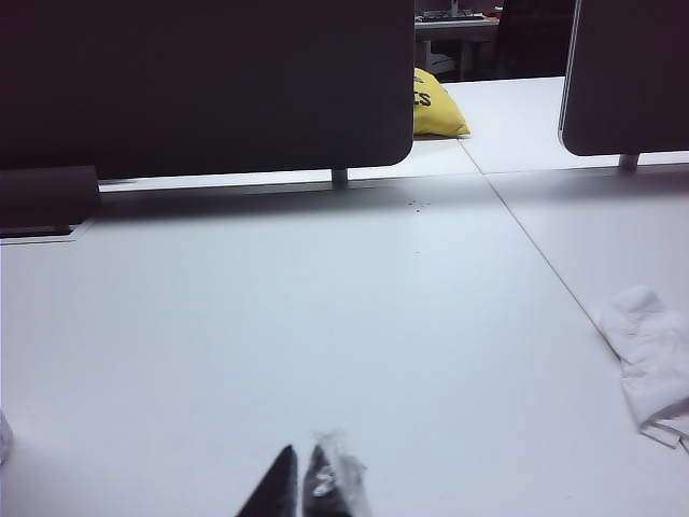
Where in the image can you see the crumpled white cloth? column 650, row 354
Would pixel column 553, row 98 be farther from the viewpoint than pixel column 99, row 499? yes
Find the yellow bag. Give the pixel, then the depth in cm. column 437, row 109, 84 centimeters
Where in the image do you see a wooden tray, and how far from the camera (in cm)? I can't tell, because I don't see any wooden tray.
